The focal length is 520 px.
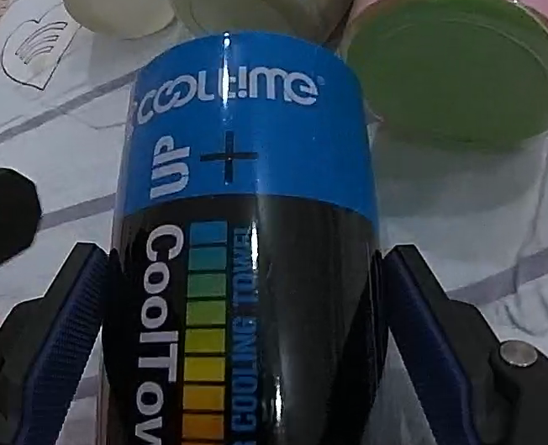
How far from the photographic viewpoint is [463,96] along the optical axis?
130mm

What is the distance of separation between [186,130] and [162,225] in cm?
2.1

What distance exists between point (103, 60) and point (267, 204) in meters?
0.165

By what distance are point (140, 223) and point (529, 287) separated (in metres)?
0.100

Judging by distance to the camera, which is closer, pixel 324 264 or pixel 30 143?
pixel 324 264

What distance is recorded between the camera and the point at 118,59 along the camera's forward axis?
0.223m

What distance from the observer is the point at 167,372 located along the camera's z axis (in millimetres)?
89

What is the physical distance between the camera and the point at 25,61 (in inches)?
9.87

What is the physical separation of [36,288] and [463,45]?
166 mm

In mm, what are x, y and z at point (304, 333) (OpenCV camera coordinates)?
(6, 20, 92)

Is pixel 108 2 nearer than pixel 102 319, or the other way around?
pixel 102 319

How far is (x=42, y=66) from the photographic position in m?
0.242

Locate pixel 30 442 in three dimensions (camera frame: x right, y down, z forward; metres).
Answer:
(-0.035, 0.035, 0.068)

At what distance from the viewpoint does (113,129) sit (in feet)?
0.668

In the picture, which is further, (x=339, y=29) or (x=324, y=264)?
(x=339, y=29)

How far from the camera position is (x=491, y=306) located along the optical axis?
13.0 cm

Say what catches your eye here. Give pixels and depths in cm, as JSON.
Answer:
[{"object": "blue-and-black can", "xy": [243, 287], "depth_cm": 9.3}]

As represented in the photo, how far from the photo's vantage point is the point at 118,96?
212 mm
